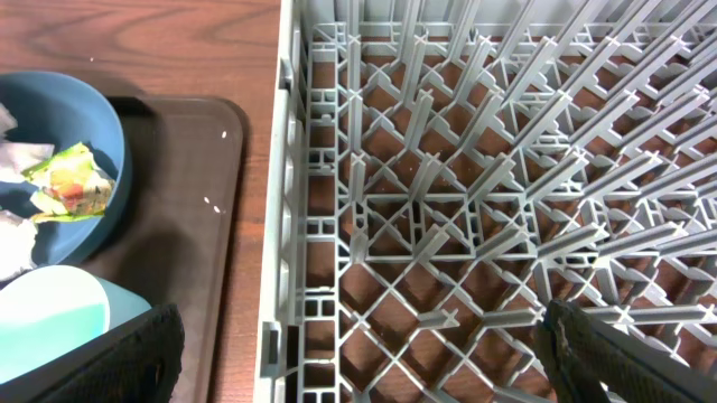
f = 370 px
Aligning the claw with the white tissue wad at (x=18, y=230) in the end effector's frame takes 0.275 m to the left and 0.073 m down.
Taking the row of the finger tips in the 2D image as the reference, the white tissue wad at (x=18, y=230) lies above it.
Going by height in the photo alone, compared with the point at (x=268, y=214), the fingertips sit lower.
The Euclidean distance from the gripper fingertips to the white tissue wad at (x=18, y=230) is 0.337 m.
